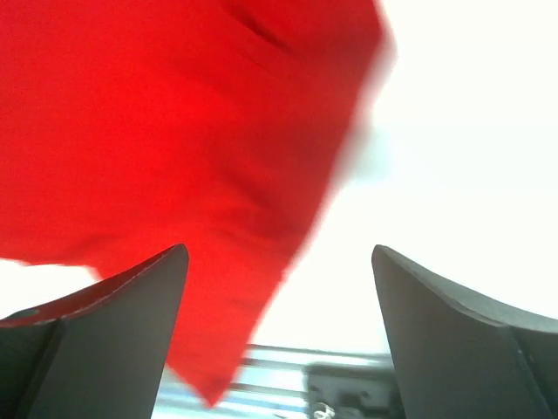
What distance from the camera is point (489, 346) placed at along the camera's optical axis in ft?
0.216

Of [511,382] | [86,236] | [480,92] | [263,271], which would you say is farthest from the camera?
[86,236]

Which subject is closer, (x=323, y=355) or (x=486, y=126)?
(x=486, y=126)

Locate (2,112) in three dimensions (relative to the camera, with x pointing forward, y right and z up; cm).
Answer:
(26.5, -21.9, 8.0)

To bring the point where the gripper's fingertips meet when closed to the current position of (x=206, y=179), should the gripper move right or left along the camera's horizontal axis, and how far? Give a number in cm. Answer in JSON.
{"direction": "left", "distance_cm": 5.1}

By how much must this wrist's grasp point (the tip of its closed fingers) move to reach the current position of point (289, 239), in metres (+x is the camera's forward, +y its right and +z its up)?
(0.092, 0.008, 0.000)

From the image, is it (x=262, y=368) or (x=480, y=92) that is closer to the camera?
(x=480, y=92)

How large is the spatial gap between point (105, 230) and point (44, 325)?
239 mm

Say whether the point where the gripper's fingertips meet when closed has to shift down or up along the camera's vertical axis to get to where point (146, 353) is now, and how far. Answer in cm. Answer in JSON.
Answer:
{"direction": "down", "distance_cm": 2.7}

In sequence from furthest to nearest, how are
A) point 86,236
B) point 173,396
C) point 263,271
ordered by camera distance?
point 173,396 > point 86,236 > point 263,271

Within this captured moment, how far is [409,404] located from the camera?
107mm

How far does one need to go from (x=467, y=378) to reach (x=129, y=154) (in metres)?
0.247

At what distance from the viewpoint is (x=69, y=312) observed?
7.6 centimetres

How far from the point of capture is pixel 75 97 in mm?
245

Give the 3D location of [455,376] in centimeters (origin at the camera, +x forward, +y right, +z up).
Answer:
(7.9, 4.1, -3.8)

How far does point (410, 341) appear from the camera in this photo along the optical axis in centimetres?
10.6

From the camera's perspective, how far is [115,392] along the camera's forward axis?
8.7 cm

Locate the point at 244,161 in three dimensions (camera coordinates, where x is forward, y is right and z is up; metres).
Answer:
(0.228, -0.024, 0.035)

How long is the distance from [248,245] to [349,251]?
73 millimetres

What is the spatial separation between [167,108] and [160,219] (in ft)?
0.275

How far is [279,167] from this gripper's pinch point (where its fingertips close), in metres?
0.088

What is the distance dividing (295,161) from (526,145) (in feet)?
0.439

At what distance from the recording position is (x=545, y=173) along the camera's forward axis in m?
0.195

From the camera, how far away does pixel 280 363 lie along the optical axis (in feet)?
0.923

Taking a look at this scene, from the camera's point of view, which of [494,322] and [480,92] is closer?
[494,322]

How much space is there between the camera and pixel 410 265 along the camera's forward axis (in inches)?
4.50

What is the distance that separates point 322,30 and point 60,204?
248 mm
